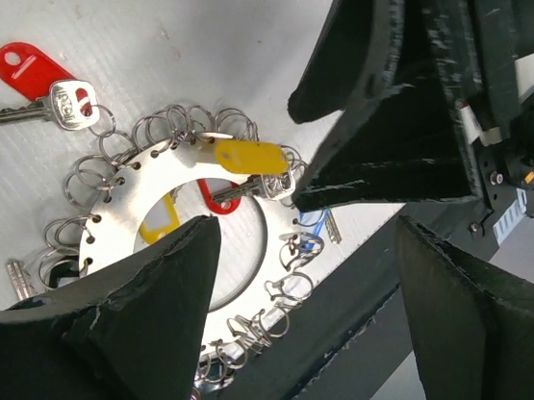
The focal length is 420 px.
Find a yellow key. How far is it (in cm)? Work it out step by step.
Location: (245, 157)
Opposite edges: (215, 155), (286, 159)
Size in the image = sqrt((286 - 215)**2 + (159 - 155)**2) = 71 px
Real size ~ 4.2 cm
Distance = focal length * real size / size in the image = 420 * 4.2 / 71 = 24.8 cm
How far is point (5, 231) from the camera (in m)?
0.20
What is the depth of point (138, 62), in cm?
23.2
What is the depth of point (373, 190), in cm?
18.1
